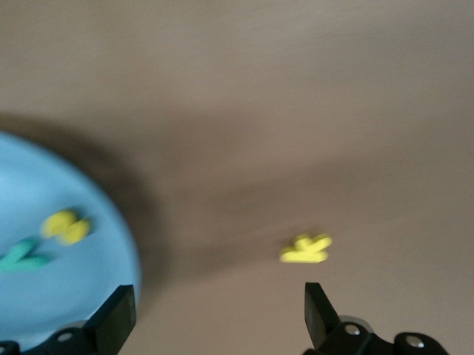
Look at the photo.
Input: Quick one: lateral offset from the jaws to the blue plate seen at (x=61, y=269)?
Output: left 12.2 cm
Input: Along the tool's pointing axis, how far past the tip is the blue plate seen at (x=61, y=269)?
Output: 4.7 cm
